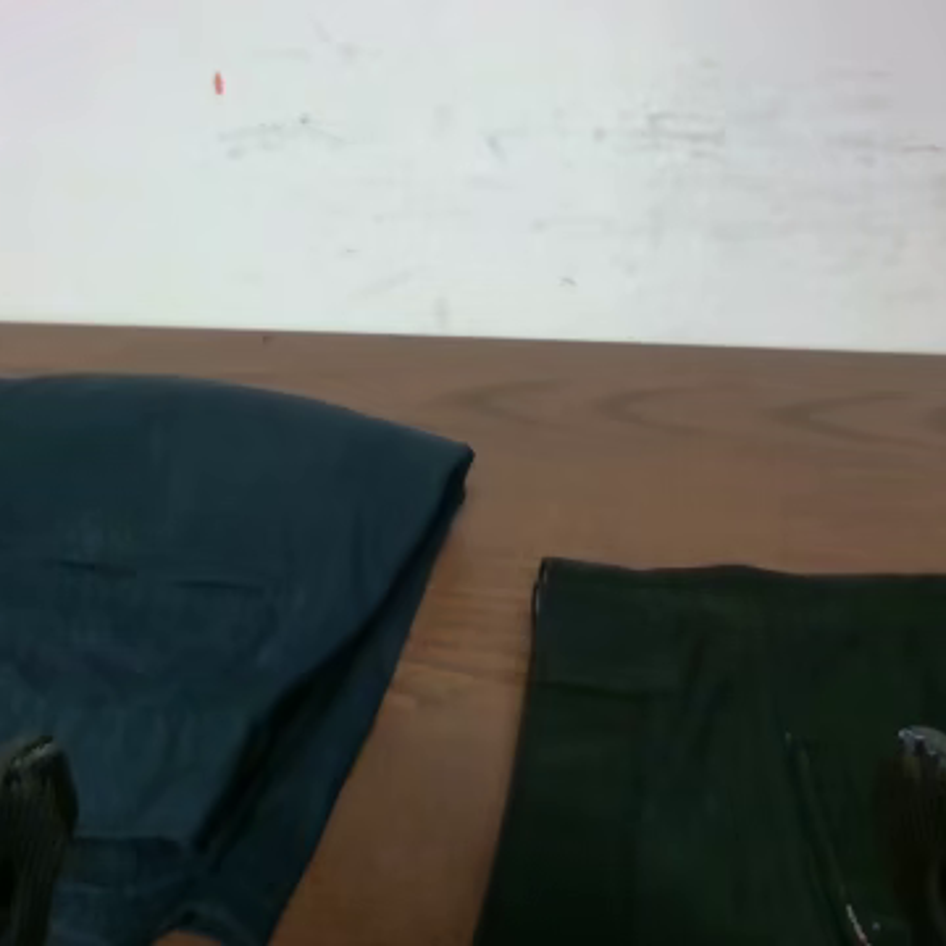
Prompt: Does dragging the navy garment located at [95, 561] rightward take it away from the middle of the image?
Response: no

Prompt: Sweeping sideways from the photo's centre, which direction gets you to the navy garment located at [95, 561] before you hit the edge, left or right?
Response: left

